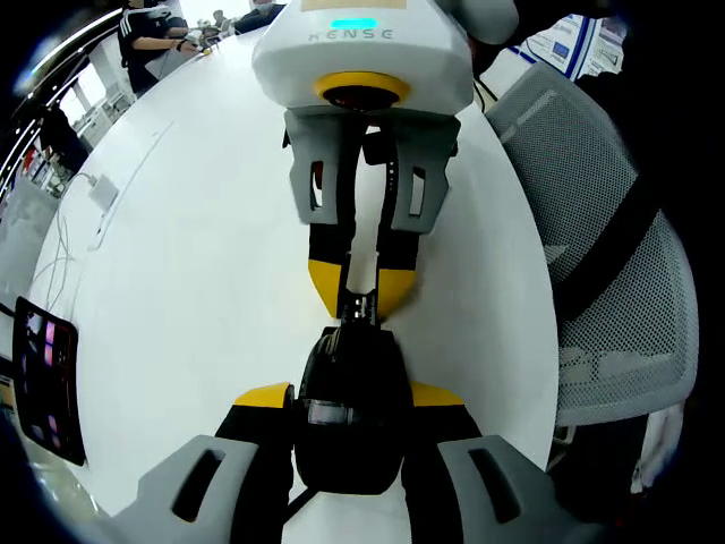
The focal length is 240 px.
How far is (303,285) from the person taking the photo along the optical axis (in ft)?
0.60

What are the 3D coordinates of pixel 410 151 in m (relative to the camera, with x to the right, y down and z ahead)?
(0.027, -0.061, 0.105)

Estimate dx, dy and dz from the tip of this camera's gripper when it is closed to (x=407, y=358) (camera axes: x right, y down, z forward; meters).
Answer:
(0.034, 0.003, 0.053)

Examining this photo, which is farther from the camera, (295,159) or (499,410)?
(499,410)

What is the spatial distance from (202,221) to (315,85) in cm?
20.7

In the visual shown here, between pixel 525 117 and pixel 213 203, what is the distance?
0.44m

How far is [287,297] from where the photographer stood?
18.0 cm

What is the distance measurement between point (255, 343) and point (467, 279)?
0.18m

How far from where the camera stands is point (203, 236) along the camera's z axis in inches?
7.91

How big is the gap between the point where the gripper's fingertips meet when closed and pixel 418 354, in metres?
0.07

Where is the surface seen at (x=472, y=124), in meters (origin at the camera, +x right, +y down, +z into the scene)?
(0.174, -0.227, 0.275)

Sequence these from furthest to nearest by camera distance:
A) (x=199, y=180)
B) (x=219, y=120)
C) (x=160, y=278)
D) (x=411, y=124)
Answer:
(x=219, y=120) > (x=199, y=180) > (x=160, y=278) > (x=411, y=124)

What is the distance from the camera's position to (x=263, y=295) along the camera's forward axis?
0.591 feet

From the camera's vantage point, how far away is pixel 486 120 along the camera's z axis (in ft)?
0.93

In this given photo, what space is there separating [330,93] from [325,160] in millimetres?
52

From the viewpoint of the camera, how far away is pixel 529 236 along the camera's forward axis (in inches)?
8.16

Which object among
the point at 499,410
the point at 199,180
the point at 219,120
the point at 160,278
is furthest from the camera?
the point at 219,120

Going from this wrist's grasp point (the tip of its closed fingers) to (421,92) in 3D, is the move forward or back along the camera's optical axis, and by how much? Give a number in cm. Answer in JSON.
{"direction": "back", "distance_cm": 5.4}

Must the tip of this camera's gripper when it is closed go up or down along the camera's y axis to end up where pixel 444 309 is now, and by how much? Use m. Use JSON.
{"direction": "up", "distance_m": 0.031}

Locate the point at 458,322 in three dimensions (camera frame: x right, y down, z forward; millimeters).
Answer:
(82, 37, 179)

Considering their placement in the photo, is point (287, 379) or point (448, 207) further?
point (448, 207)

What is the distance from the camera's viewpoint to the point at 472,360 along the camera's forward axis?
168 millimetres

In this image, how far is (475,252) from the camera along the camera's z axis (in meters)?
0.20

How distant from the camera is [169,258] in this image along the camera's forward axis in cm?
19.2

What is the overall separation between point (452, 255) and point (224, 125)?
1.212ft

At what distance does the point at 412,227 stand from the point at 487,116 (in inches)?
13.56

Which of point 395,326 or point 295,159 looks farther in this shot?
point 395,326
